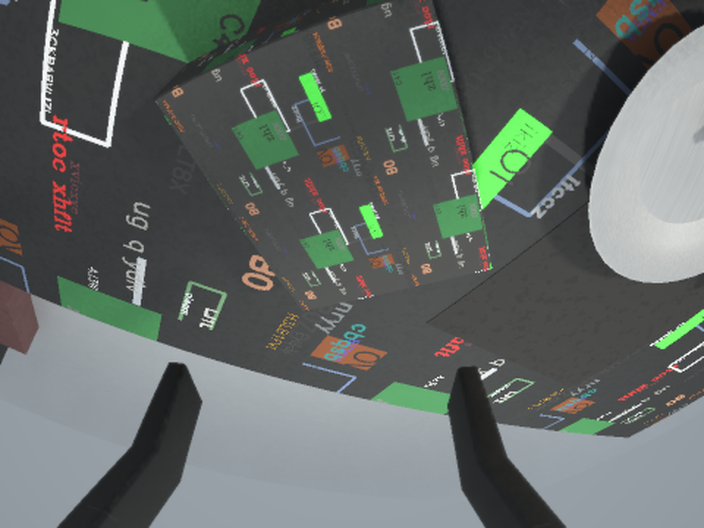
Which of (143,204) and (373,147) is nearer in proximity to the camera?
(373,147)

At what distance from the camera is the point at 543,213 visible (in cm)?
23.4

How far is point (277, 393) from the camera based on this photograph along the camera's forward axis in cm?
229.4

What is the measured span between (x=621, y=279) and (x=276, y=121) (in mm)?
280

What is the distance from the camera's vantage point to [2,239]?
0.835 feet

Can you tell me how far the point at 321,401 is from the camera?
2351mm

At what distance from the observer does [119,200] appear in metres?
0.230

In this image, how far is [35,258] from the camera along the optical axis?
0.270m

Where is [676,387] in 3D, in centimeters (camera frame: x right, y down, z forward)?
(47.3, 18.2, 45.3)

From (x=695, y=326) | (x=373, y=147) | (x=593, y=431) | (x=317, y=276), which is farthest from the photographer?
(x=593, y=431)

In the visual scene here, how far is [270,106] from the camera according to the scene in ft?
0.476

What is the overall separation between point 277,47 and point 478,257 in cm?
13.7

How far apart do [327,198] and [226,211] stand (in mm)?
89

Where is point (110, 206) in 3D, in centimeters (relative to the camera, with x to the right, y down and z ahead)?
(-15.5, -3.7, 23.3)

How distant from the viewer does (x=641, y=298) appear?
296 mm

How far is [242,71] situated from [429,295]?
0.677 ft
